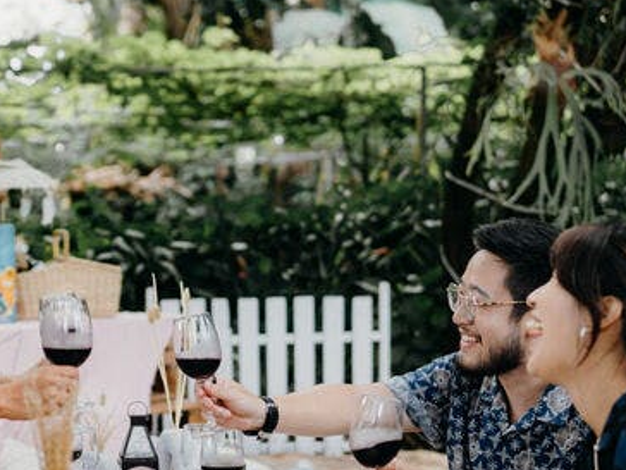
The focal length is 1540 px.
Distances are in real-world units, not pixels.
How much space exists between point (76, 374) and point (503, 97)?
20.5ft

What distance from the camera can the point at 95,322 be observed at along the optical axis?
6.69 m

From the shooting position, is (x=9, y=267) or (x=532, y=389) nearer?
(x=532, y=389)

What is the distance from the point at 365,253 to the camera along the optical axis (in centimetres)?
952

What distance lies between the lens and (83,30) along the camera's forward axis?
16.2m

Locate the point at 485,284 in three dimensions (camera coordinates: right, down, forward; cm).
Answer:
(35, 11, 326)

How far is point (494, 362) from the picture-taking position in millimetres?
3269

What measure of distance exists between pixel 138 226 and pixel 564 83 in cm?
315

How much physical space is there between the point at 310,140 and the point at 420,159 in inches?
102

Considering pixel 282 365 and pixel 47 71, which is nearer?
pixel 282 365

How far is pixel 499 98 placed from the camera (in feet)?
26.8

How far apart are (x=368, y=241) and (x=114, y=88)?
124 inches

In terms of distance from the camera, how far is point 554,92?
7612mm

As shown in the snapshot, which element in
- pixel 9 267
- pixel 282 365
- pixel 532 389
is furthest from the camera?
pixel 282 365

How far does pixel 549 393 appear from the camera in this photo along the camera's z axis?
3199mm

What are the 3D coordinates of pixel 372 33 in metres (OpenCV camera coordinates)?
(0.54, -1.89, 14.88)

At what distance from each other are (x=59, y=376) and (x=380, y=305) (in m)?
6.40

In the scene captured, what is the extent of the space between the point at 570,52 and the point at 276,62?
5.81 metres

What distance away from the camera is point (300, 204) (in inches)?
418

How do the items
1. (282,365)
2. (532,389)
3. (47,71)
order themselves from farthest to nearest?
(47,71), (282,365), (532,389)

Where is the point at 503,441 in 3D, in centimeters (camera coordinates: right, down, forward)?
(40, 43, 327)

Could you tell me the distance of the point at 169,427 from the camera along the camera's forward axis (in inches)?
129
